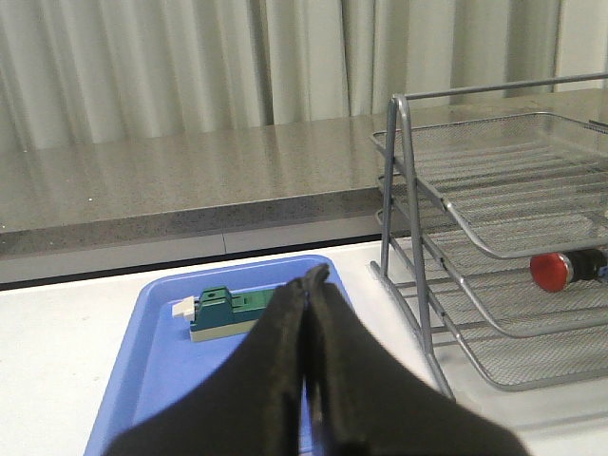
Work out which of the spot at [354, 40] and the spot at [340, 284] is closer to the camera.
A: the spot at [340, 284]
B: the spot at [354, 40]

A: the spot at [340, 284]

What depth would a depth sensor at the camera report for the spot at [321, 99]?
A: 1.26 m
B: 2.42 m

A: 1.26 m

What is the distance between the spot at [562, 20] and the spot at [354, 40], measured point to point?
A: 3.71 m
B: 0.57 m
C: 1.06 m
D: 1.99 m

B: 0.57 m

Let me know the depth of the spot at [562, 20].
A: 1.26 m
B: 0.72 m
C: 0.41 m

A: 1.26 m

